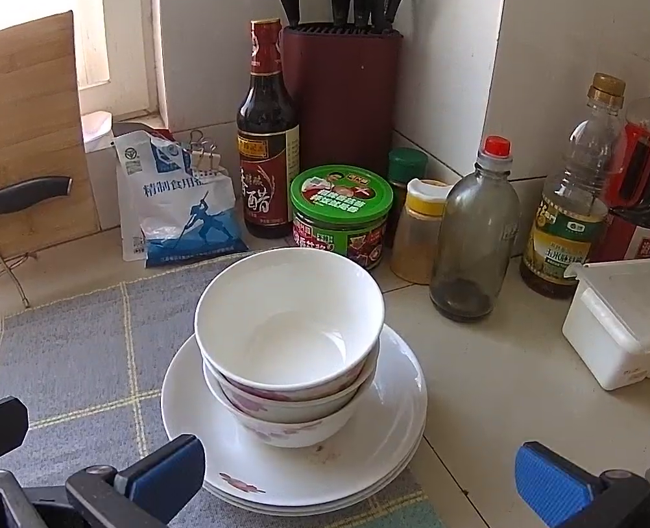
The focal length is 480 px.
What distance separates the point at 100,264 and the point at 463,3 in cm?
47.2

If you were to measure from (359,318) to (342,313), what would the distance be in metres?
0.015

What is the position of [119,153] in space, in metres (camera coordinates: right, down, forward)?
(-0.231, -0.129, 0.503)

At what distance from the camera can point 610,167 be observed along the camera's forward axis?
0.407 m

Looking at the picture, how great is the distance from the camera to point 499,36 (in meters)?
0.371

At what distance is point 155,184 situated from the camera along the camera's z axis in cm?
50.4

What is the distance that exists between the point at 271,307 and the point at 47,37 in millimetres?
398

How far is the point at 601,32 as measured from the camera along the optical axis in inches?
15.83

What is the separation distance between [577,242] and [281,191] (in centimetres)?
31.5

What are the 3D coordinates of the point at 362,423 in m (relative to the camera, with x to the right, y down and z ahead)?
(0.026, 0.111, 0.325)

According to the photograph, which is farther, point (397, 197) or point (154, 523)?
point (397, 197)

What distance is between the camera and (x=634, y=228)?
443 millimetres

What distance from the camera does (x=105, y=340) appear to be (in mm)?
419

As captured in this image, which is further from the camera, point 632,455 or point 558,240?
point 558,240

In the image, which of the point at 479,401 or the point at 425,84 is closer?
the point at 479,401

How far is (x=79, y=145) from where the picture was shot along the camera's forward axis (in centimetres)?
45.8

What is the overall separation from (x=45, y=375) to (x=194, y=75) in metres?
0.370

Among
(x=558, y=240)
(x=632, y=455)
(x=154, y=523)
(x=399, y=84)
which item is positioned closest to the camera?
(x=154, y=523)

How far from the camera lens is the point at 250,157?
503 mm

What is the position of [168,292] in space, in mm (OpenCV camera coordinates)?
(-159, 26, 476)

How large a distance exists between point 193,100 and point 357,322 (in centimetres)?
39.4

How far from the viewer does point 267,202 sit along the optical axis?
53.0cm

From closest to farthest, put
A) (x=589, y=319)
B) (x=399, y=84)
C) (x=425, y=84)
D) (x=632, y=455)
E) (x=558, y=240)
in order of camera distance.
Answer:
(x=632, y=455)
(x=589, y=319)
(x=558, y=240)
(x=425, y=84)
(x=399, y=84)
